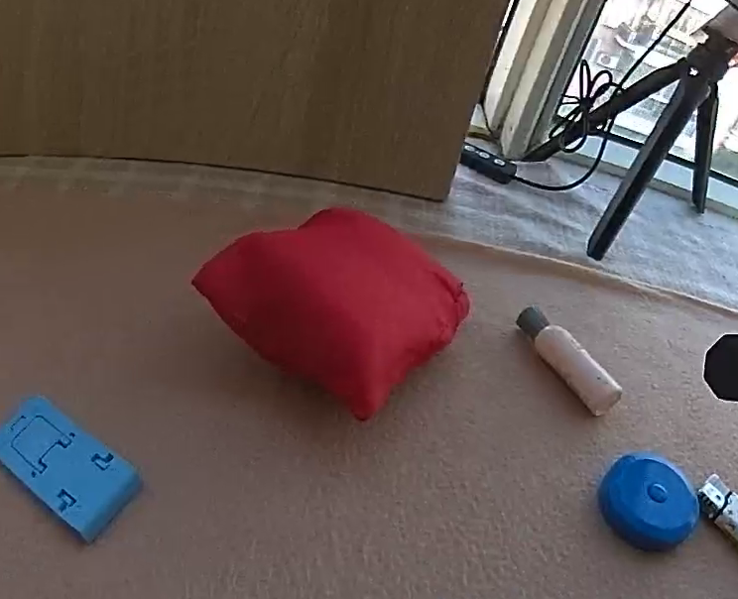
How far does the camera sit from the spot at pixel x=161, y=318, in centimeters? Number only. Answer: 31.0
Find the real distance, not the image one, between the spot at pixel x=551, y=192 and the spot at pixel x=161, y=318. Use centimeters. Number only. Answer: 31.9
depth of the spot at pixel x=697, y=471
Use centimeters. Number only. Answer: 27.7
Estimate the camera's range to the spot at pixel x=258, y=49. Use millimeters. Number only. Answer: 390
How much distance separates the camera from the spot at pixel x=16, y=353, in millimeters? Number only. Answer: 282
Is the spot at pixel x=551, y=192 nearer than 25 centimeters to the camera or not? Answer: no
